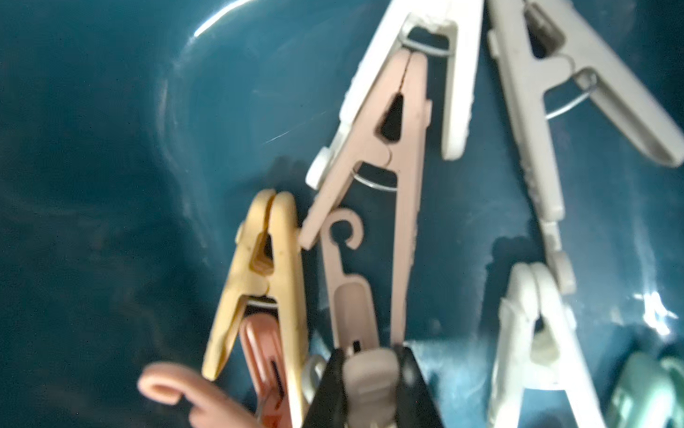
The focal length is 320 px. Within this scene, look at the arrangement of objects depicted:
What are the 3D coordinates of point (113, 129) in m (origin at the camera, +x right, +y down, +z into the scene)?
(-0.062, -0.022, 0.089)

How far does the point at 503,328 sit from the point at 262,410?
0.251 feet

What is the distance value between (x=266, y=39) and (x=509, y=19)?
6.4 cm

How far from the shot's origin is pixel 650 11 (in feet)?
0.218

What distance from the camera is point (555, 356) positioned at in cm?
9.0

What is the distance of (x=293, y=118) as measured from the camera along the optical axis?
9.4cm

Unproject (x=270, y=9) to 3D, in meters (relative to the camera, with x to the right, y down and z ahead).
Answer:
(-0.020, -0.053, 0.085)

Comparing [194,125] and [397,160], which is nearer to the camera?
[397,160]

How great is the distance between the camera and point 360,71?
0.079m

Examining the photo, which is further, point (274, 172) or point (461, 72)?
point (274, 172)

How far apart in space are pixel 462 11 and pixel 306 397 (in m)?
0.094

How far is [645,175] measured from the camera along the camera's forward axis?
80 millimetres

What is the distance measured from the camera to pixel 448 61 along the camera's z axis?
7.7 cm

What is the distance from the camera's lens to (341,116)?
0.082 metres

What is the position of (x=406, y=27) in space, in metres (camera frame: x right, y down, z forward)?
(0.017, -0.044, 0.076)

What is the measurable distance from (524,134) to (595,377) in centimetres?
8.0

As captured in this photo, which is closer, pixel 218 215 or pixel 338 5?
pixel 338 5

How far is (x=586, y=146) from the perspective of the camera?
82 millimetres

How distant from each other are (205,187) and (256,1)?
5.5 centimetres

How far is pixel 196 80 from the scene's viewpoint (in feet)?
0.312

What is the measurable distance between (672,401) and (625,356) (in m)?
0.013
